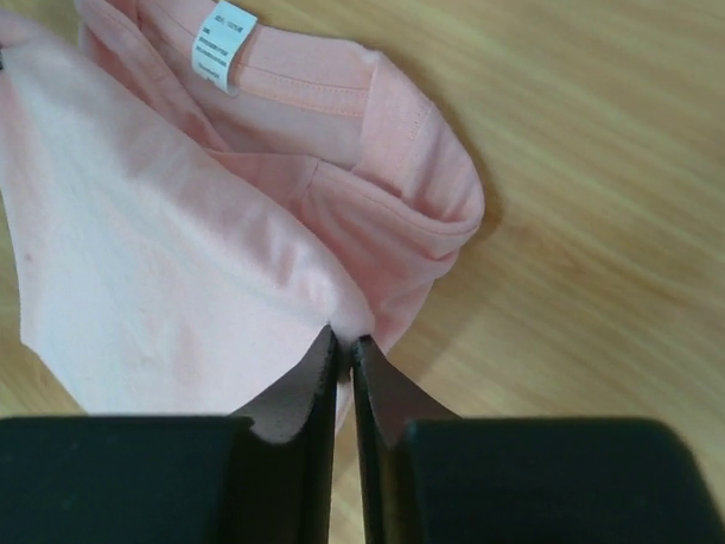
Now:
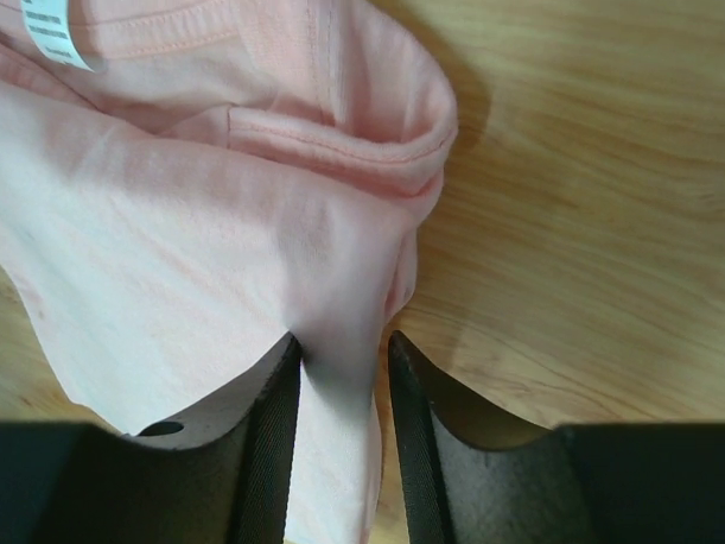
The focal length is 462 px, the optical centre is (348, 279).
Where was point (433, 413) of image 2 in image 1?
on the gripper
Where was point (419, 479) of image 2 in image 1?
on the gripper
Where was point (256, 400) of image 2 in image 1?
on the gripper
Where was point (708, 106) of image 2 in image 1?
out of view
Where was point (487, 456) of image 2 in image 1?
on the gripper
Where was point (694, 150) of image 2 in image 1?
out of view
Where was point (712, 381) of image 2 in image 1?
out of view
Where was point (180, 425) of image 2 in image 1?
on the gripper
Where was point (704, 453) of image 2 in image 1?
on the gripper
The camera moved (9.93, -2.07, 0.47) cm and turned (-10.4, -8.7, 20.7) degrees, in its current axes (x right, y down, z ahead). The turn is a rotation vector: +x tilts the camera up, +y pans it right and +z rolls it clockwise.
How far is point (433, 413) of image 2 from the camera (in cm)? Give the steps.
In image 1: it moves with the camera, so can't triangulate
Depth ≈ 8.2 cm
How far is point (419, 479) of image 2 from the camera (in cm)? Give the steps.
In image 1: it moves with the camera, so can't triangulate
Depth ≈ 8.4 cm
